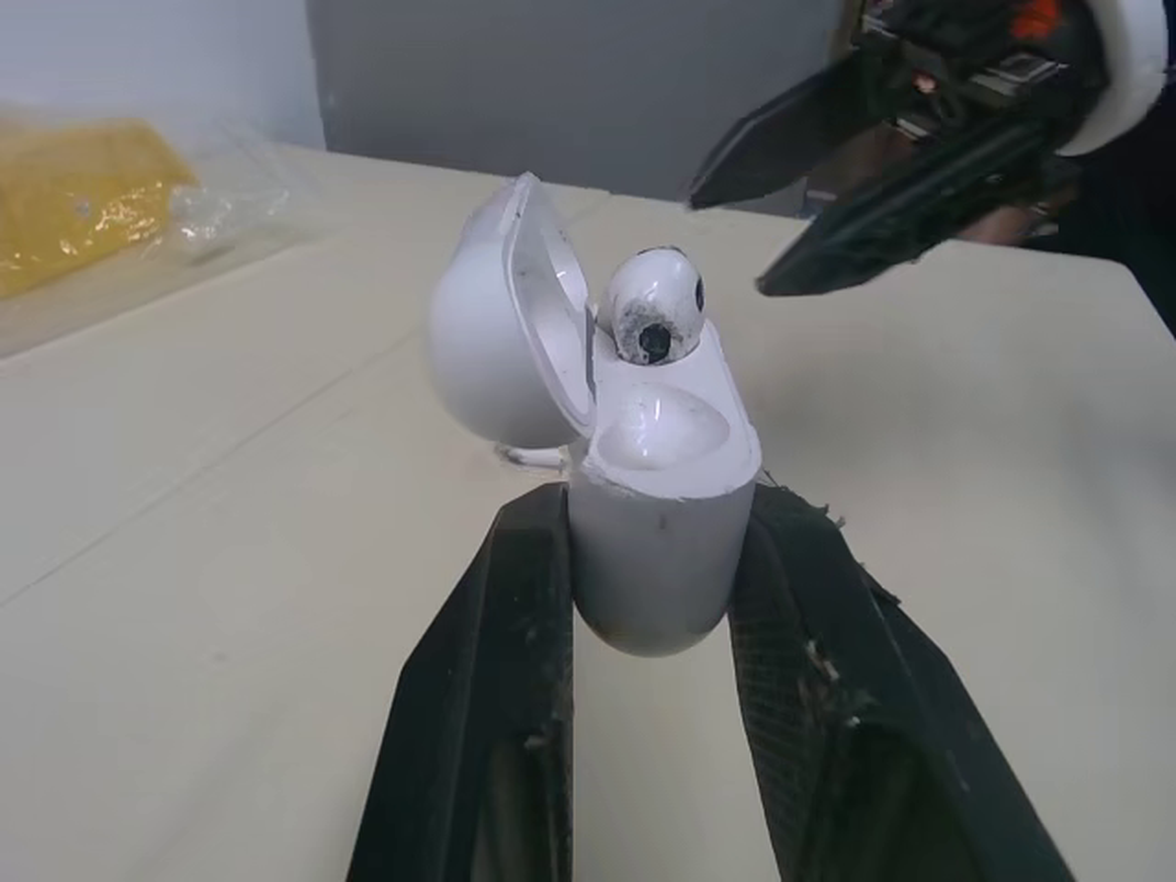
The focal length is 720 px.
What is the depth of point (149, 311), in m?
0.386
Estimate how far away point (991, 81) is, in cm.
17.1
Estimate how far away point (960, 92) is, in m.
0.178
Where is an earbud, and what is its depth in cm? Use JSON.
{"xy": [651, 311], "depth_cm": 8.3}
